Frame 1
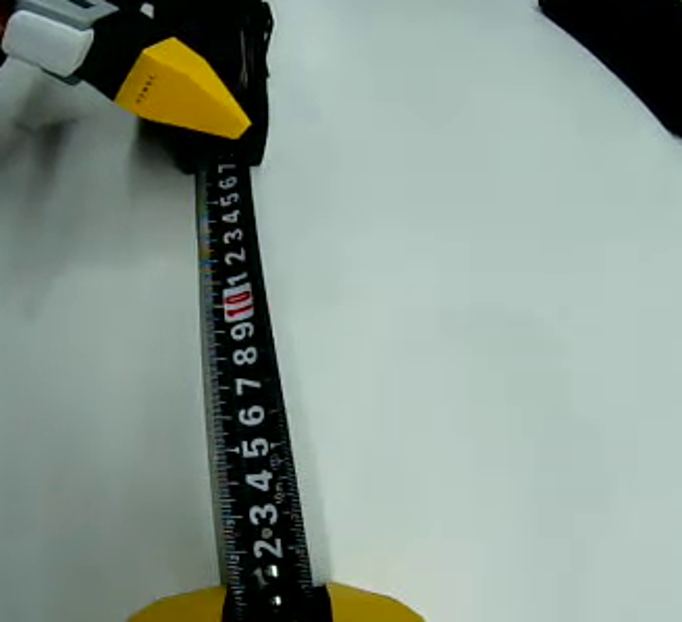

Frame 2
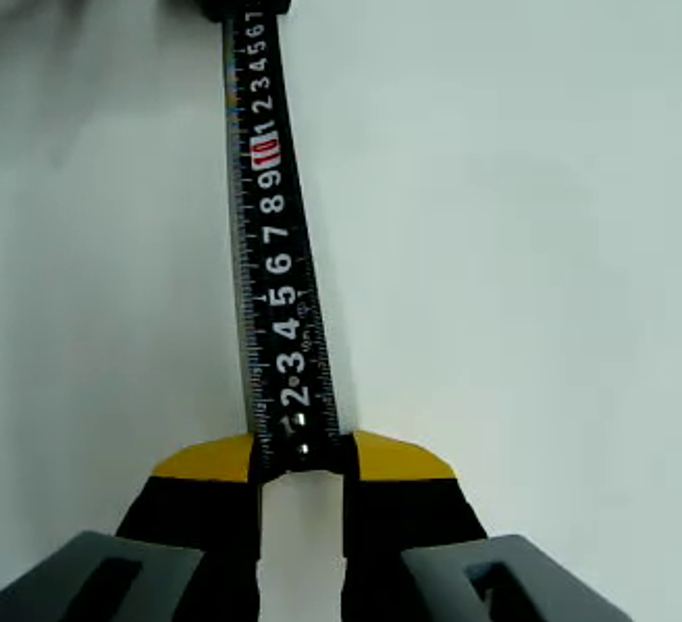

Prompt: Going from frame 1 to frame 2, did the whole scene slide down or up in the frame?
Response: up

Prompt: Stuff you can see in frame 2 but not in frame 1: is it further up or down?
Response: down

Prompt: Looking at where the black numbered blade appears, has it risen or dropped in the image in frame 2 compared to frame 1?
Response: risen

